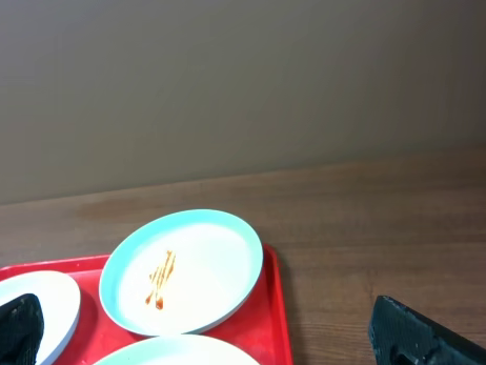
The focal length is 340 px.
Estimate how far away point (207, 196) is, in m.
0.584
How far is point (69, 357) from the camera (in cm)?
32.8
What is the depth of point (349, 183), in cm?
52.0
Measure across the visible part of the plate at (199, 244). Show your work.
True size ≈ 18.2 cm
Opposite edges: (101, 276), (261, 268)
Size in the image = √((261 - 101)² + (276 - 268)²) = 160 px
